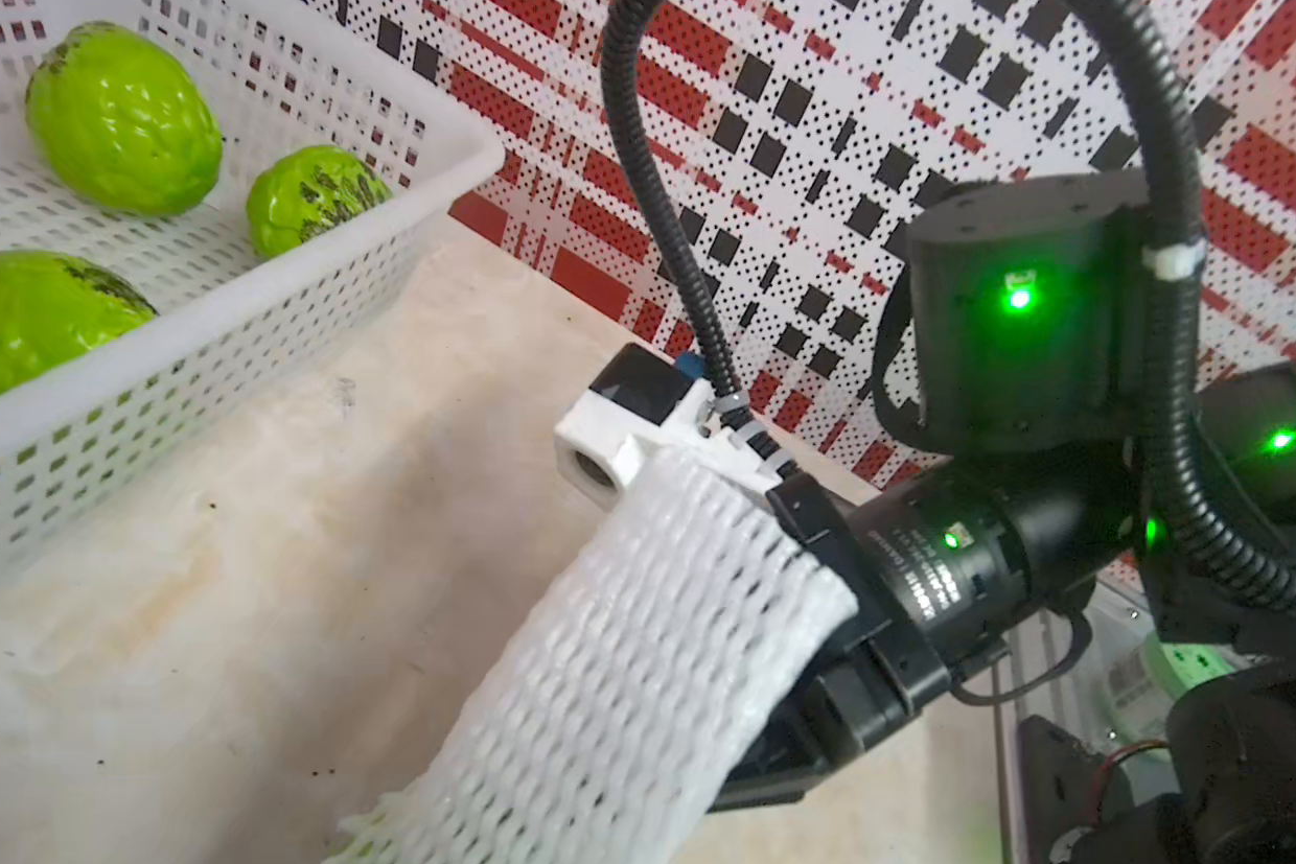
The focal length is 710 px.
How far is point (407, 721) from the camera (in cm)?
26.6
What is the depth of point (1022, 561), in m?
0.202
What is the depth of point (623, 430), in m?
0.236
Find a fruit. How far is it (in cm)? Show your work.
Pixel: (120, 120)
Endpoints: (67, 183), (183, 67)
Apparent span = sqrt((183 - 67)^2 + (183 - 67)^2) = 164 px
Real span: about 7.4 cm
Distance from the camera = focal length * real span / apparent span = 710 * 7.4 / 164 = 32.0 cm
